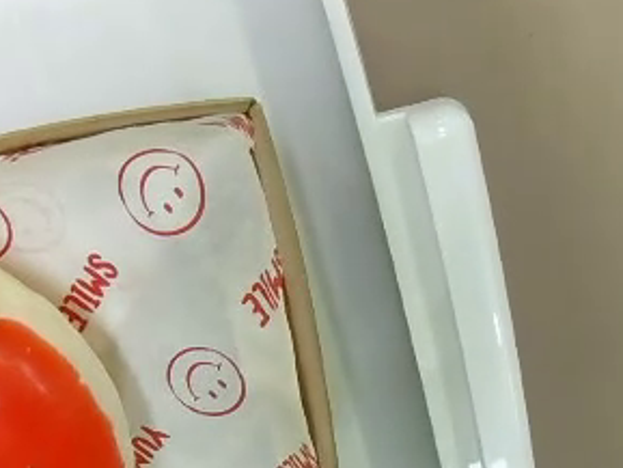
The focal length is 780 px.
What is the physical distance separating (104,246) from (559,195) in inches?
3.88

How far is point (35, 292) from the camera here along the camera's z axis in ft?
0.557

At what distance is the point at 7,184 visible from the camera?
163mm

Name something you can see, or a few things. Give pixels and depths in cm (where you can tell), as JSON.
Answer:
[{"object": "paper liner", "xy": [186, 292], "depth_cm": 17.0}, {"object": "cardboard box", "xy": [292, 315]}]

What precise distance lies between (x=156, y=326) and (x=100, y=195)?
3.3 centimetres

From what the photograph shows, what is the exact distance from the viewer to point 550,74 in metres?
0.154

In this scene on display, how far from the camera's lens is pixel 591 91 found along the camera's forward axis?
0.156 metres

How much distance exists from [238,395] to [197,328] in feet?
0.063

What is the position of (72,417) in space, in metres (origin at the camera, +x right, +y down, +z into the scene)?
(-0.051, 0.039, 0.159)

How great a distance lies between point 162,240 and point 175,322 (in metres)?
0.019

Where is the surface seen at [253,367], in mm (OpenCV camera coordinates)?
(-13, 30, 176)

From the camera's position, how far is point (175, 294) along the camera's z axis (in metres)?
0.171

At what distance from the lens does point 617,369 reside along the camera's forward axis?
0.575 feet

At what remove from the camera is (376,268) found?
7.05 inches

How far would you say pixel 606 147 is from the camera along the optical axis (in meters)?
0.160
